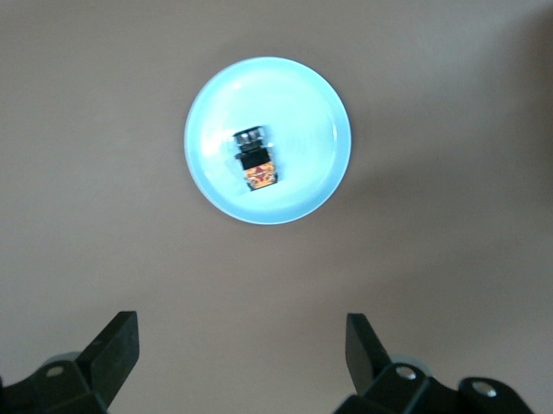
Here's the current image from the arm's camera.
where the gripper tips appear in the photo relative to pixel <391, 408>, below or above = above
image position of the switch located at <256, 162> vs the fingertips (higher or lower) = higher
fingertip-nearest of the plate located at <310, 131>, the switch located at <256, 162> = switch
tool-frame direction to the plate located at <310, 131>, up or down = up
